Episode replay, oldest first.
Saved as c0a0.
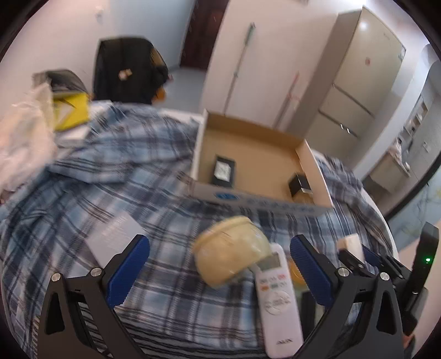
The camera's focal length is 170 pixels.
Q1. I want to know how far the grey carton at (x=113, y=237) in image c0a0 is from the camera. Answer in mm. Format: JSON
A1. {"estimate_mm": 145}

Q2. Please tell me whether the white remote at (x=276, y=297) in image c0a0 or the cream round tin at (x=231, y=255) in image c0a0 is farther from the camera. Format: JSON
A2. {"estimate": "white remote"}

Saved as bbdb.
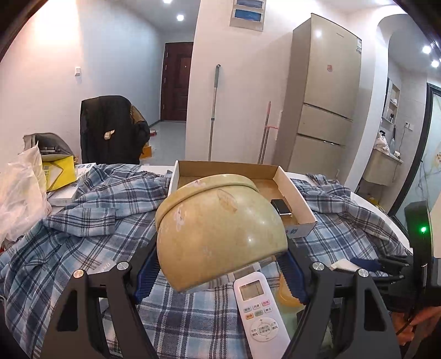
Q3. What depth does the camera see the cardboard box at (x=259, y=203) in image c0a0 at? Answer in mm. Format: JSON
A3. {"estimate_mm": 230}

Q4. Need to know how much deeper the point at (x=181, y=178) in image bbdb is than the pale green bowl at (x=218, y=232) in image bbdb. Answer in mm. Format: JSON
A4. {"estimate_mm": 293}

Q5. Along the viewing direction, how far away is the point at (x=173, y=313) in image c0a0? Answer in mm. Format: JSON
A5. {"estimate_mm": 131}

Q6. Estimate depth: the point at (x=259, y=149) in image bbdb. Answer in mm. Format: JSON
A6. {"estimate_mm": 1711}

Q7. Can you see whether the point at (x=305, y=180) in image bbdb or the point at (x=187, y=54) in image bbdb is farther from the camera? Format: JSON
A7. {"estimate": "point at (x=187, y=54) in image bbdb"}

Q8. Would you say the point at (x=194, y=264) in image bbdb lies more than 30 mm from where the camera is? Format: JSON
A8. {"estimate": true}

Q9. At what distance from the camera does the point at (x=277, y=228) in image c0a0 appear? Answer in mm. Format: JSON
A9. {"estimate_mm": 234}

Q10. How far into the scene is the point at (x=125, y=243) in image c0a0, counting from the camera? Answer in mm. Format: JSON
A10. {"estimate_mm": 145}

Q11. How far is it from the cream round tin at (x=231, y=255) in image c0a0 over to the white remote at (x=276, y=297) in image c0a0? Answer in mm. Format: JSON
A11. {"estimate_mm": 88}

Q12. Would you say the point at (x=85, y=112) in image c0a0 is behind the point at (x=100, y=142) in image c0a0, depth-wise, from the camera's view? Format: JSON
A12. {"estimate": true}

